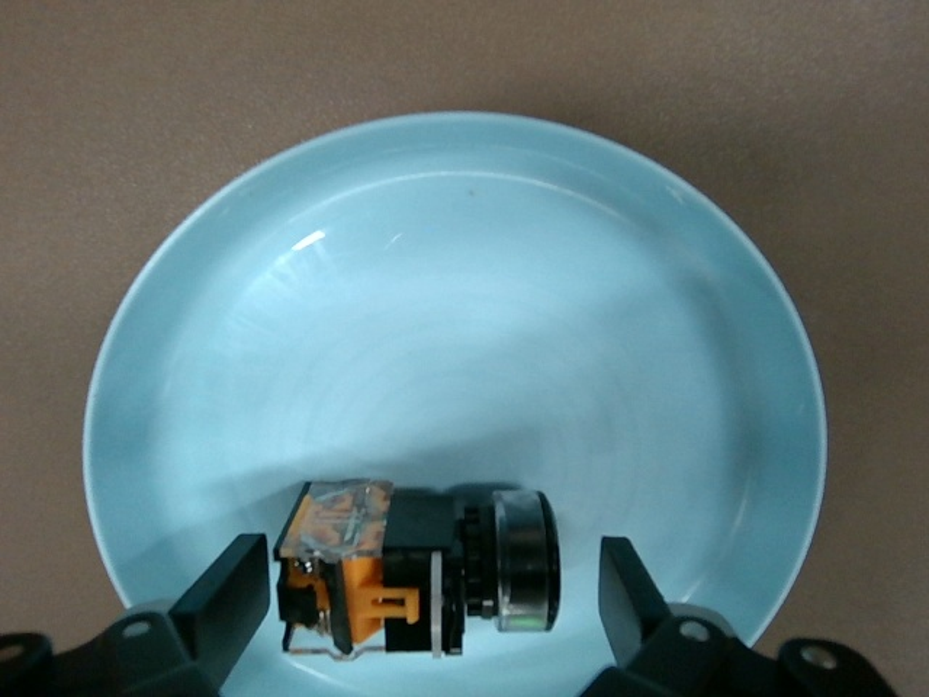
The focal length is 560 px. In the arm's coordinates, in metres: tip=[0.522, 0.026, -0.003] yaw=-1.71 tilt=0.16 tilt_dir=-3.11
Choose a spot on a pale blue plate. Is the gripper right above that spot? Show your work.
Pale blue plate: pixel (465, 278)
Going straight down, the gripper lands at: (433, 567)
Error right in the picture ≈ 0.010 m
Error up in the picture ≈ 0.084 m
Picture right, in the arm's axes = (cos(yaw), sin(yaw)) = (cos(-1.71), sin(-1.71)) = (-0.139, -0.990)
Picture up, in the arm's axes = (-sin(yaw), cos(yaw)) = (0.990, -0.139)
Move = error right × picture right + error up × picture up = 0.010 × (-0.139, -0.990) + 0.084 × (0.990, -0.139) = (0.082, -0.022) m
New position = tip + move = (0.522, 0.026) + (0.082, -0.022) = (0.604, 0.004) m
Length of the move = √(0.082² + (-0.022)²) = 0.085 m
Lined up (within 0.02 m)? 0.085 ≥ 0.02, so no
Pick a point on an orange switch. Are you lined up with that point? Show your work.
Orange switch: pixel (375, 574)
Going straight down, the gripper lands at: (433, 567)
Error right in the picture ≈ -0.013 m
Error up in the picture ≈ 0.018 m
Picture right, in the arm's axes = (cos(yaw), sin(yaw)) = (cos(-1.71), sin(-1.71)) = (-0.139, -0.990)
Picture up, in the arm's axes = (-sin(yaw), cos(yaw)) = (0.990, -0.139)
Move = error right × picture right + error up × picture up = -0.013 × (-0.139, -0.990) + 0.018 × (0.990, -0.139) = (0.020, 0.010) m
New position = tip + move = (0.522, 0.026) + (0.020, 0.010) = (0.542, 0.036) m
Length of the move = √(0.020² + 0.010²) = 0.022 m
Lined up (within 0.02 m)? 0.022 ≥ 0.02, so no
